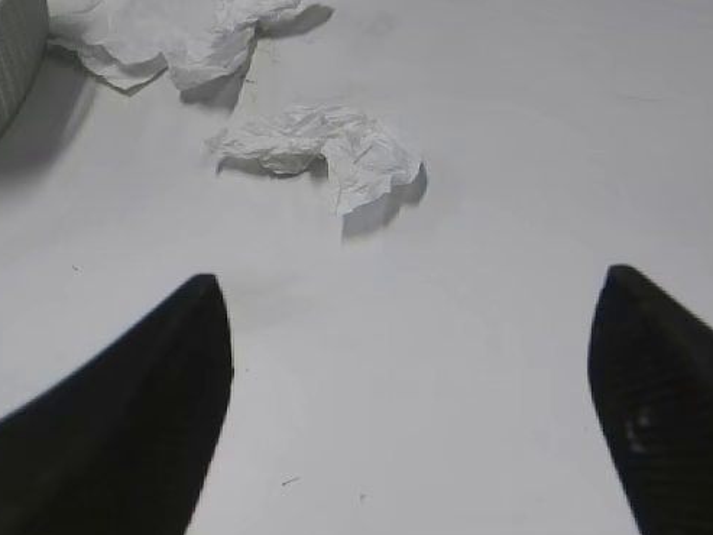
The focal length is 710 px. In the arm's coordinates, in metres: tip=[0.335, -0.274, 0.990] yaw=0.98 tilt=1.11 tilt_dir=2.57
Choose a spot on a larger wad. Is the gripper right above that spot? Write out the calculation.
Larger wad: at (326, 146)
Where the gripper would land: below the image
Offset right in the image ≈ -0.053 m
Offset up in the image ≈ 0.209 m
Image right, in the arm's axes = (cos(yaw), sin(yaw)) = (cos(0.98), sin(0.98)) = (0.557, 0.830)
Image up, in the arm's axes = (-sin(yaw), cos(yaw)) = (-0.830, 0.557)
Move = offset right × image right + offset up × image up = -0.053 × (0.557, 0.830) + 0.209 × (-0.830, 0.557) = (-0.203, 0.072) m
Target = tip + move = (0.335, -0.274) + (-0.203, 0.072) = (0.132, -0.202) m
Distance to move = √((-0.203)² + 0.072²) = 0.215 m
Lined up (within 0.02 m)? 0.215 ≥ 0.02, so no
